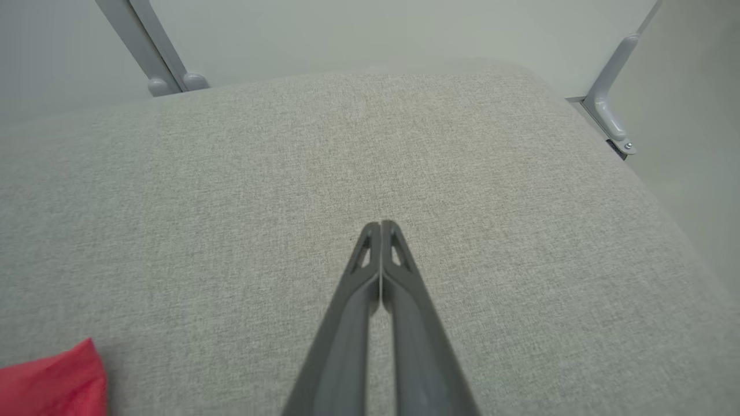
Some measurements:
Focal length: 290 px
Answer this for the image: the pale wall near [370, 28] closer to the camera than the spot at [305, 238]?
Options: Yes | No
No
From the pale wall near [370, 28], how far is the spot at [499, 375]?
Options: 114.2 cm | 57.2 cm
57.2 cm
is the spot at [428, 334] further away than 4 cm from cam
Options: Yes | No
Yes
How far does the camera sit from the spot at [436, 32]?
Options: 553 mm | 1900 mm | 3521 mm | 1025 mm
553 mm
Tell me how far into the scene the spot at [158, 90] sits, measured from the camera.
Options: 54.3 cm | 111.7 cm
54.3 cm
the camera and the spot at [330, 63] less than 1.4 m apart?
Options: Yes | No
Yes
